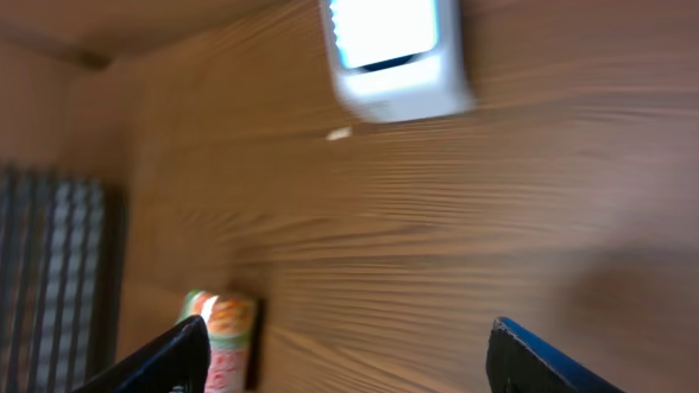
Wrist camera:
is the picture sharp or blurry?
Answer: pretty blurry
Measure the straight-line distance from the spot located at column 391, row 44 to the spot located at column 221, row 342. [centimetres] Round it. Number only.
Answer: 32
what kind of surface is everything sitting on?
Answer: it's a brown surface with a wood grain pattern, like a tabletop.
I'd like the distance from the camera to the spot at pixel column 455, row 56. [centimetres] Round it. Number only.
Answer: 29
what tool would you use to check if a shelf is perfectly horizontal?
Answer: a spirit level
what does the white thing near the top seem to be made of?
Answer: looks like plastic
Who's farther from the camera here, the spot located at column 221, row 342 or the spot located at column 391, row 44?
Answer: spot located at column 221, row 342
